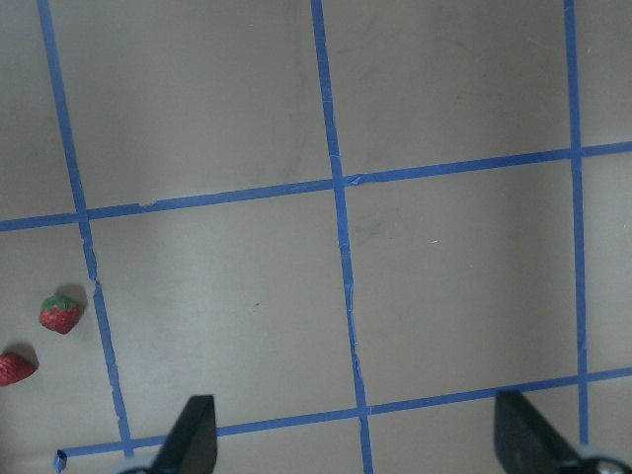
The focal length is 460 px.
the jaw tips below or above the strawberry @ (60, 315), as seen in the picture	below
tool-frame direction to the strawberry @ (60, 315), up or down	down
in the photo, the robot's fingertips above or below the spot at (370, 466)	above
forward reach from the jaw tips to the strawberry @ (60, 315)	249 mm
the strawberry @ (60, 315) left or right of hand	left
